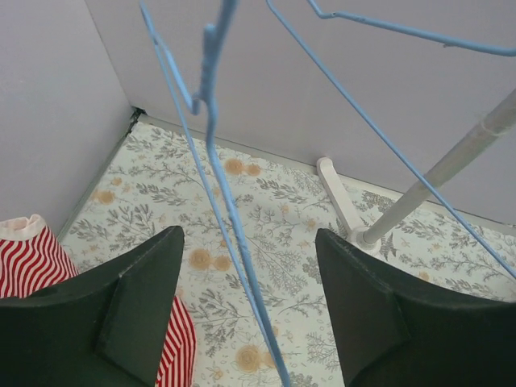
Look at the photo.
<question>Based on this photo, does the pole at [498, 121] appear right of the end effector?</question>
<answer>yes</answer>
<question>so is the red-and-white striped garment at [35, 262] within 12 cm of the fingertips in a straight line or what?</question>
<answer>no</answer>
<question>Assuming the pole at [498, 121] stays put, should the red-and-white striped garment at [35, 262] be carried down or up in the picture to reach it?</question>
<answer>up</answer>
